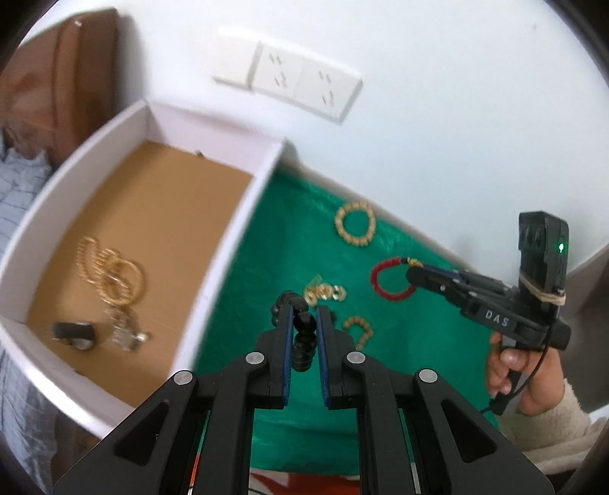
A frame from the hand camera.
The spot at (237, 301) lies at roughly 32.6 cm from the camera.
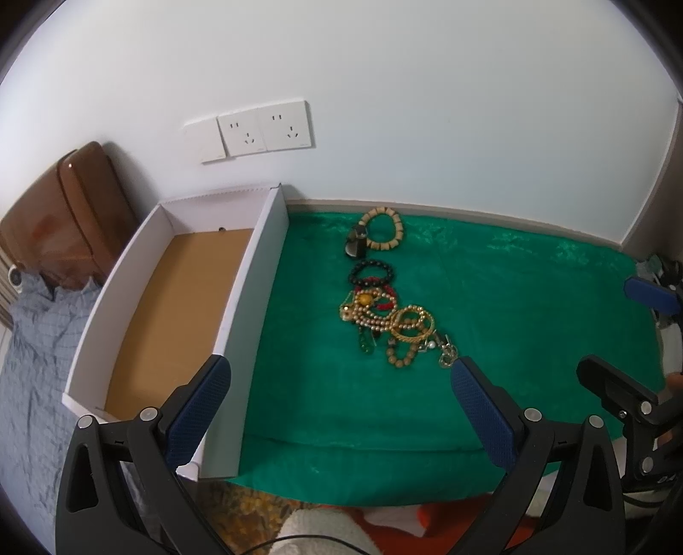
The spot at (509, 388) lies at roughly 31.7 cm from the camera.
